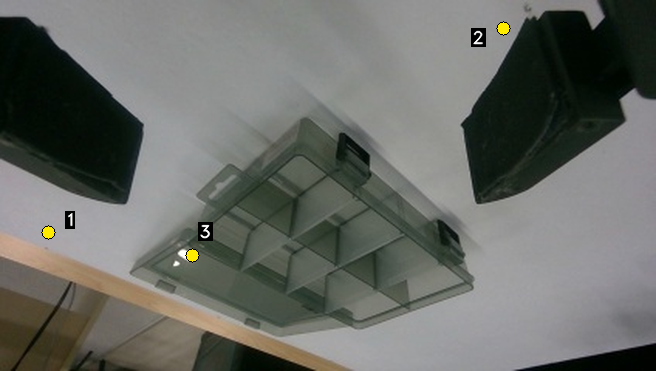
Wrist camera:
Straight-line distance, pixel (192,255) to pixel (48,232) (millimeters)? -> 134 mm.
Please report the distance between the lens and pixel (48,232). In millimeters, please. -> 315 mm.
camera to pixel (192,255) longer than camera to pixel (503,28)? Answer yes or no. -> Yes.
